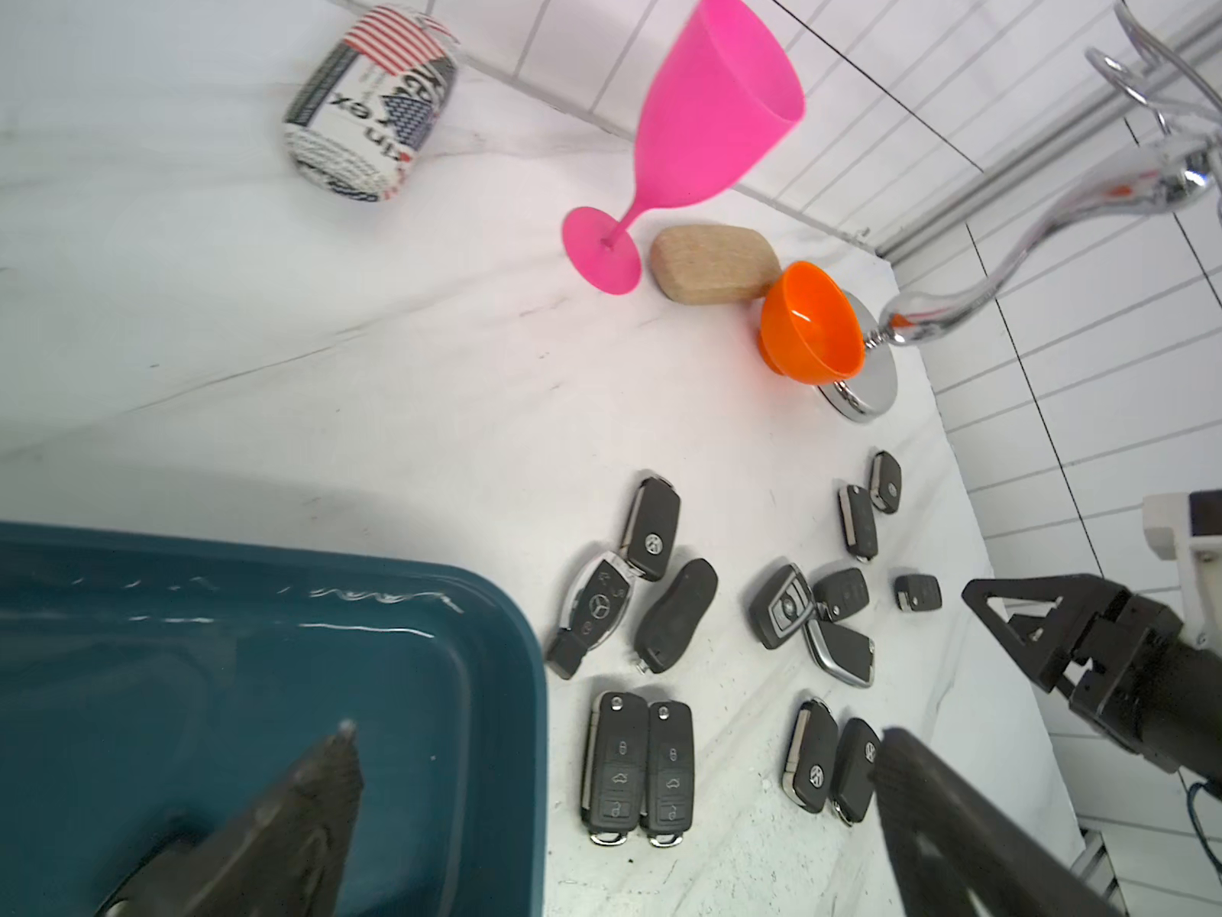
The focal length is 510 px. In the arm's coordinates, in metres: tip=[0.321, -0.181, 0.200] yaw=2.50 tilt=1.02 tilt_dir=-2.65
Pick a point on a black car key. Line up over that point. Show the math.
Black car key: at (613, 778)
Spot straight below the gripper: (379, 721)
Offset right in the picture ≈ 0.119 m
Offset up in the picture ≈ -0.027 m
Picture right, in the arm's axes = (cos(yaw), sin(yaw)) = (cos(2.50), sin(2.50)) = (-0.801, 0.598)
Picture up, in the arm's axes = (-sin(yaw), cos(yaw)) = (-0.598, -0.801)
Move = offset right · picture right + offset up · picture up = 0.119 · (-0.801, 0.598) + (-0.027) · (-0.598, -0.801) = (-0.079, 0.093) m
New position = tip + move = (0.321, -0.181) + (-0.079, 0.093) = (0.242, -0.088) m
Length of the move = √((-0.079)² + 0.093²) = 0.122 m
Already lined up (within 0.02 m)? 0.122 ≥ 0.02, so no
